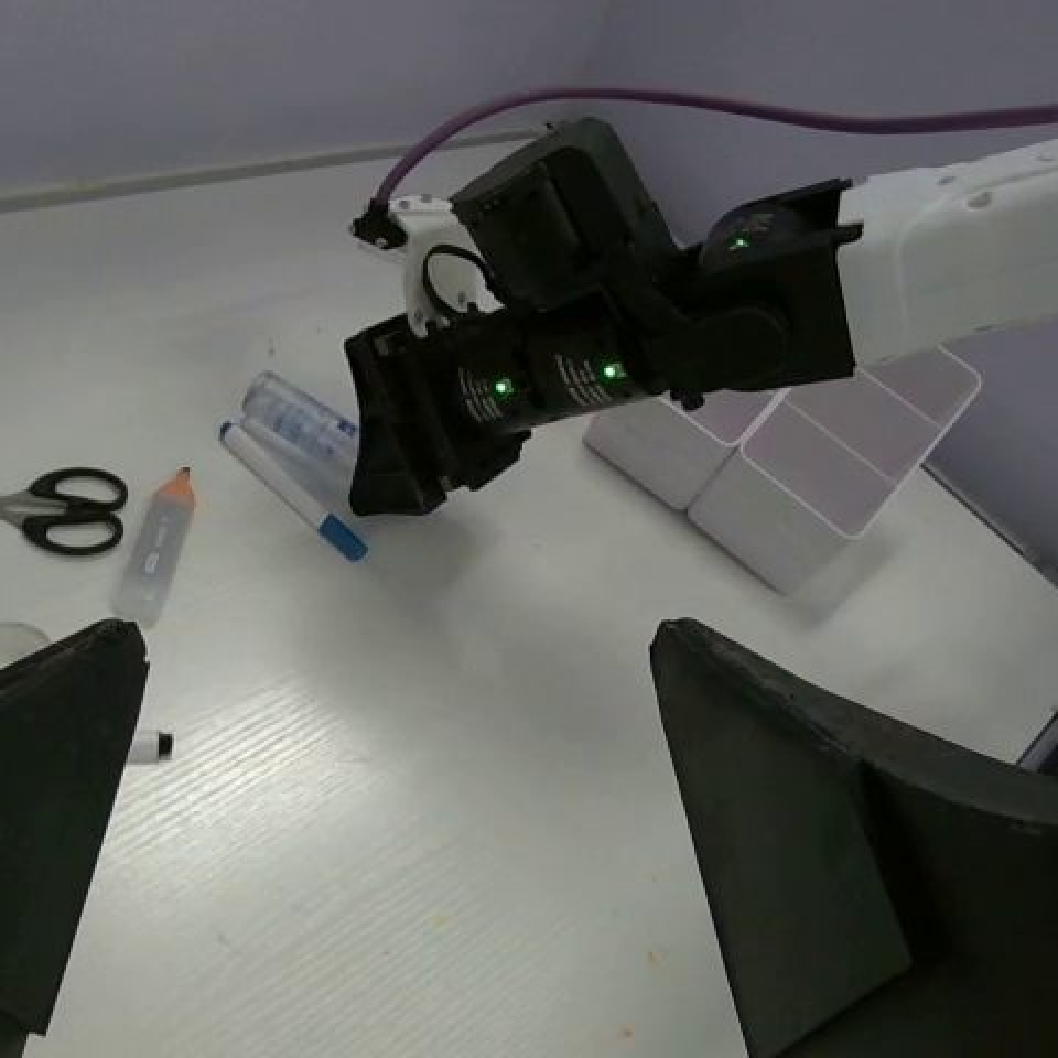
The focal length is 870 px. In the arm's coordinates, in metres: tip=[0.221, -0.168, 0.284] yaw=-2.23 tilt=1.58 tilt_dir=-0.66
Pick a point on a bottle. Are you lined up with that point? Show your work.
Bottle: at (142, 596)
Spot straight below the gripper: (243, 989)
Gap right in the image: about -0.077 m
Gap up in the image: about 0.177 m
Image right, in the arm's axes = (cos(yaw), sin(yaw)) = (cos(-2.23), sin(-2.23)) = (-0.612, -0.790)
Image up, in the arm's axes = (-sin(yaw), cos(yaw)) = (0.790, -0.612)
Move = gap right * image right + gap up * image up = -0.077 * (-0.612, -0.790) + 0.177 * (0.790, -0.612) = (0.187, -0.047) m
New position = tip + move = (0.221, -0.168) + (0.187, -0.047) = (0.408, -0.215) m
Distance to move = sqrt(0.187^2 + (-0.047)^2) = 0.193 m
Lined up (within 0.02 m)? 0.193 >= 0.02, so no
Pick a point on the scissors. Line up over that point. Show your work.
Scissors: at (42, 508)
Spot straight below the gripper: (243, 989)
Gap right in the image: about -0.139 m
Gap up in the image: about 0.226 m
Image right, in the arm's axes = (cos(yaw), sin(yaw)) = (cos(-2.23), sin(-2.23)) = (-0.612, -0.790)
Image up, in the arm's axes = (-sin(yaw), cos(yaw)) = (0.790, -0.612)
Move = gap right * image right + gap up * image up = -0.139 * (-0.612, -0.790) + 0.226 * (0.790, -0.612) = (0.264, -0.029) m
New position = tip + move = (0.221, -0.168) + (0.264, -0.029) = (0.485, -0.197) m
Distance to move = sqrt(0.264^2 + (-0.029)^2) = 0.266 m
Lined up before moving (within 0.02 m)? 0.266 >= 0.02, so no
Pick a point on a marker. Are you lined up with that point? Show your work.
Marker: at (239, 441)
Spot straight below the gripper: (243, 989)
Gap right in the image: about -0.043 m
Gap up in the image: about 0.299 m
Image right, in the arm's axes = (cos(yaw), sin(yaw)) = (cos(-2.23), sin(-2.23)) = (-0.612, -0.790)
Image up, in the arm's axes = (-sin(yaw), cos(yaw)) = (0.790, -0.612)
Move = gap right * image right + gap up * image up = -0.043 * (-0.612, -0.790) + 0.299 * (0.790, -0.612) = (0.263, -0.149) m
New position = tip + move = (0.221, -0.168) + (0.263, -0.149) = (0.484, -0.317) m
Distance to move = sqrt(0.263^2 + (-0.149)^2) = 0.302 m
Lined up (within 0.02 m)? 0.302 >= 0.02, so no
